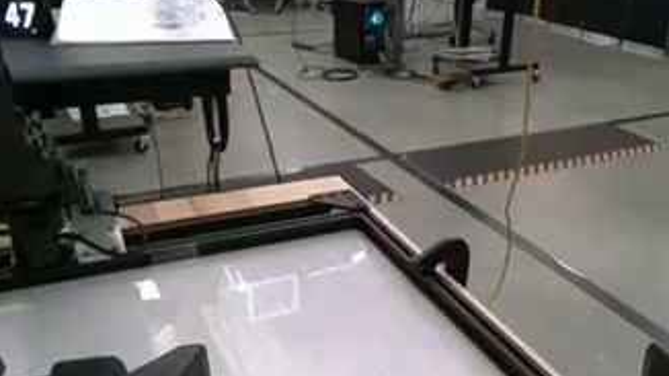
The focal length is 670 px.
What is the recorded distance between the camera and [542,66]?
5.54 m

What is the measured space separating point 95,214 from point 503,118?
3.77m

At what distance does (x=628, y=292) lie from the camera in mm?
2339

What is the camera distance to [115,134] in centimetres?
329.8

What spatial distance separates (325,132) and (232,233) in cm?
322.4

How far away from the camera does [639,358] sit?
6.491 feet

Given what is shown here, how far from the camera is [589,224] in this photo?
2.87 meters

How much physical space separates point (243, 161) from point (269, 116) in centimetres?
90.0

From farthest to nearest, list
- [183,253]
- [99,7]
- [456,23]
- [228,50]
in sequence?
1. [456,23]
2. [99,7]
3. [228,50]
4. [183,253]

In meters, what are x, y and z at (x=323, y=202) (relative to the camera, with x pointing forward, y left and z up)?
(0.874, 0.014, -0.020)

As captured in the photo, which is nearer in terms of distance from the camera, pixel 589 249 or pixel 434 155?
pixel 589 249

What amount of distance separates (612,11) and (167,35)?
582.4cm

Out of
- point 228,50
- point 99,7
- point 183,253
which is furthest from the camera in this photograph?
point 99,7

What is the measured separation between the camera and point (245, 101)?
4.50 meters

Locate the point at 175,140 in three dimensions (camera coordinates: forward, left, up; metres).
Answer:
(3.462, 0.801, 0.230)

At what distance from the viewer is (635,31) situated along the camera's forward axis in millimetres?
5961

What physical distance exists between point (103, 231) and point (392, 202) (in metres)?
2.34

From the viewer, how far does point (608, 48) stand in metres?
6.18

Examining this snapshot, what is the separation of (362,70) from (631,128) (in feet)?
6.86

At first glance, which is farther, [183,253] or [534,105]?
[534,105]

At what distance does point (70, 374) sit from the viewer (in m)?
0.38

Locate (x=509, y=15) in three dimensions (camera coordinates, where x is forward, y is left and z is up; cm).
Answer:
(515.7, -133.5, 129.3)
